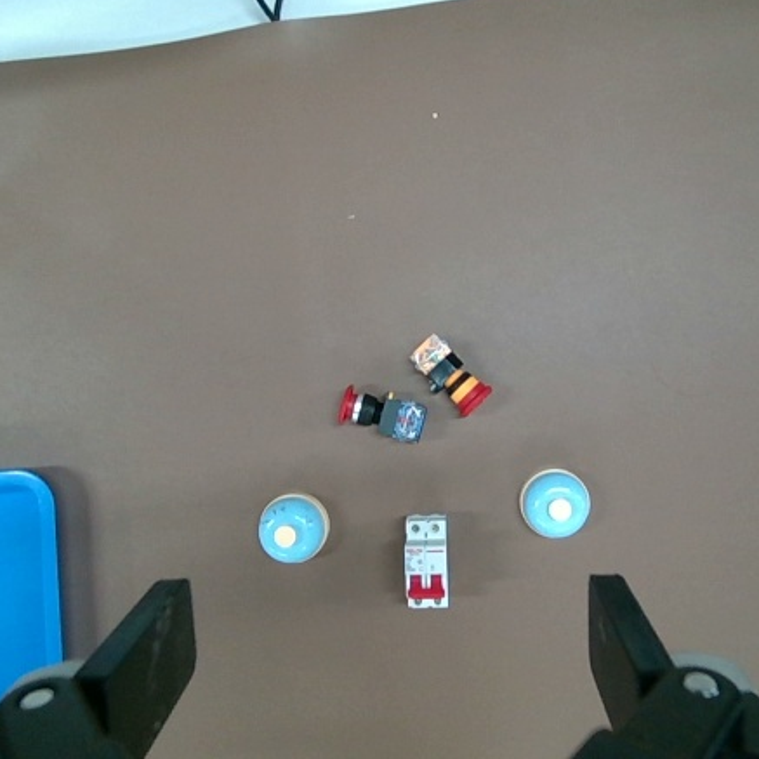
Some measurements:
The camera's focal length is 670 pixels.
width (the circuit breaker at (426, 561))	3.7 cm
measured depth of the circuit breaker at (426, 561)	57.1 cm
